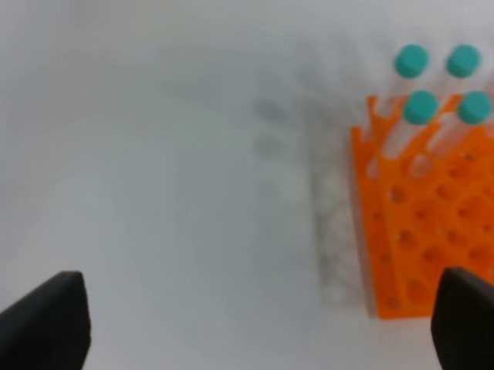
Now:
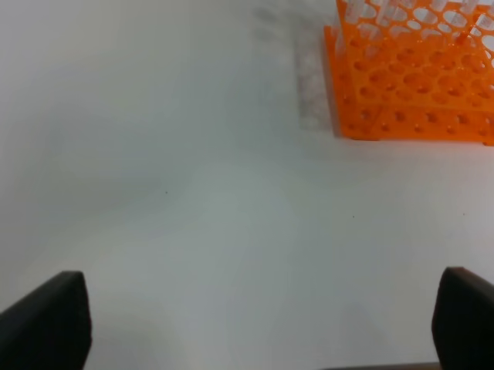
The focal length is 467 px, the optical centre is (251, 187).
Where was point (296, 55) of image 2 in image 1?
[314, 179]
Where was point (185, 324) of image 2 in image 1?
out of view
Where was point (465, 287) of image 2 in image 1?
on the gripper
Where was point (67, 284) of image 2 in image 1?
on the gripper
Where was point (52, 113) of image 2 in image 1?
out of view
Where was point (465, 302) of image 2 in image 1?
on the gripper
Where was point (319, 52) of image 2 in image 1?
[345, 168]
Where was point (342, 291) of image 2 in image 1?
out of view
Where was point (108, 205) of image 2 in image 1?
out of view
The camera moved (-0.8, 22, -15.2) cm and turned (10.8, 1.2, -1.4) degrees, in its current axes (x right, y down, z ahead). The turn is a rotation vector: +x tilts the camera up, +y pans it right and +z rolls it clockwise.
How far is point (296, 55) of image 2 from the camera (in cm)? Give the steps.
In image 1: (314, 179)
Lens distortion: small
Without the rotation = (314, 179) rotated by (-10.8, -1.2, 1.4) degrees = (304, 269)
Disparity in y = 269 - 55 = 214 px
Pixels from centre = 269 - 187 = 82 px
Depth = (focal length · move down - pixels from centre · move ahead) / disparity = (467 · 22 - 82 · (-15.2)) / 214 = (10274 - (-1246.4)) / 214 = 11520.4 / 214 = 53.8 cm
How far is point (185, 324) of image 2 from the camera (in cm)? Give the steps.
In image 1: out of view, so can't triangulate
Depth by eye ≈ 34.5 cm
